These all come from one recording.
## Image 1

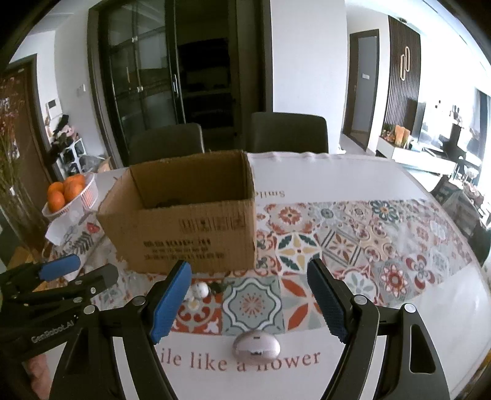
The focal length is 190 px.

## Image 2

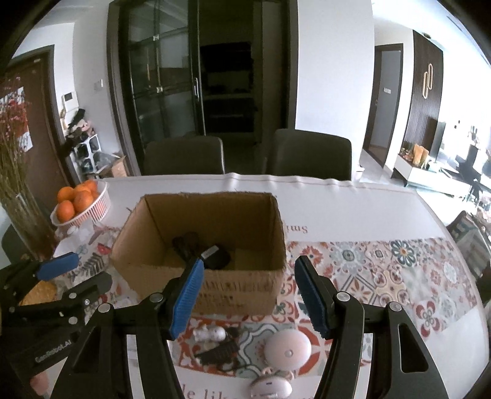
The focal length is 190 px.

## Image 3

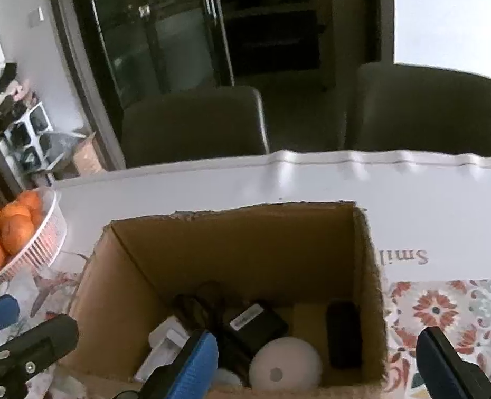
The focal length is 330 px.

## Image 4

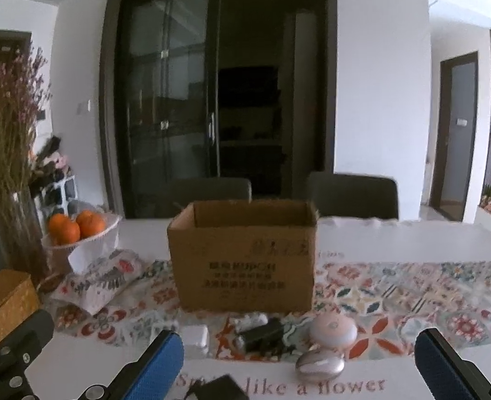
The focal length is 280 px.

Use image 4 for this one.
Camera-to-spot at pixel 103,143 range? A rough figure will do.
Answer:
182 cm.
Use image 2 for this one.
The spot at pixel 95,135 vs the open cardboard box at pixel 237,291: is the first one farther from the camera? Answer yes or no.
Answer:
Yes.
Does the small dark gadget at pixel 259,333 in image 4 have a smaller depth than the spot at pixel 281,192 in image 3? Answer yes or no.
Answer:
Yes.
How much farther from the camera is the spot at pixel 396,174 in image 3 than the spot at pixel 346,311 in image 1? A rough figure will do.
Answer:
44 cm.
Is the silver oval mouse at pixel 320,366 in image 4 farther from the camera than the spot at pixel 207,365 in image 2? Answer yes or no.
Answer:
Yes.
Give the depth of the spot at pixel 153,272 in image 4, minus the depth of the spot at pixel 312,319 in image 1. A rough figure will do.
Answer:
36 cm.
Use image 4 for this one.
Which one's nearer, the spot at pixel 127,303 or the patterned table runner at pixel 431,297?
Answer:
The patterned table runner at pixel 431,297.
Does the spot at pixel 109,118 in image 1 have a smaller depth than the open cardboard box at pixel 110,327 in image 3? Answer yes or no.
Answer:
No.
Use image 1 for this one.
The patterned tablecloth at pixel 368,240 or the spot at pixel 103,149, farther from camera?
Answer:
The spot at pixel 103,149.
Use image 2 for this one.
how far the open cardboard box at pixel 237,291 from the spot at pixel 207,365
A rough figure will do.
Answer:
15 cm.
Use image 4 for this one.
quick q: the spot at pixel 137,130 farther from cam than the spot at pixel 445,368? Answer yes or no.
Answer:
Yes.
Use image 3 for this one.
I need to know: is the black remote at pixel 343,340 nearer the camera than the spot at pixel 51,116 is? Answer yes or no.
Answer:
Yes.
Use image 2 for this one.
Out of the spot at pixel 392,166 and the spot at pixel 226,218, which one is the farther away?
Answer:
The spot at pixel 392,166.
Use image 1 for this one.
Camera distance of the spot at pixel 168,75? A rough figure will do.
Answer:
113 cm.
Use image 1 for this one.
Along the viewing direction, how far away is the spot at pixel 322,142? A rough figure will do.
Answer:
77 cm.
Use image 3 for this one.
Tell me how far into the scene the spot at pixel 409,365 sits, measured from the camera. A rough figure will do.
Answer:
26 cm.
